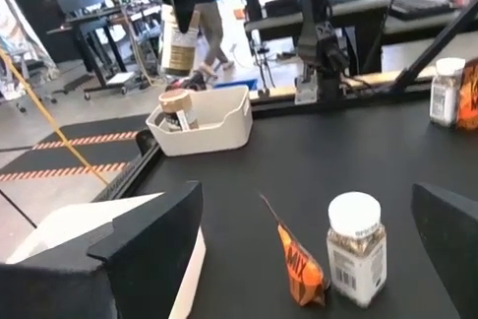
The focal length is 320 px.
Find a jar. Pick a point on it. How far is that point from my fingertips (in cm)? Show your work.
Where the fingertips would meet: at (308, 200), depth ~ 11.0 cm
Jar: at (356, 235), depth ~ 26.4 cm
Ahead = object depth - fingertip depth = 26.4 - 11.0 = 15.4 cm
Right of the fingertips ~ 5.4 cm
Down from the fingertips ~ 5.6 cm
Total distance = sqrt(ahead**2 + right**2 + down**2) = sqrt(15.4**2 + 5.4**2 + 5.6**2) = 17.3 cm
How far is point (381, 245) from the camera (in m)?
0.287
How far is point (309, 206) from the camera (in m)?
0.452
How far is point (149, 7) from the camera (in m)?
4.425
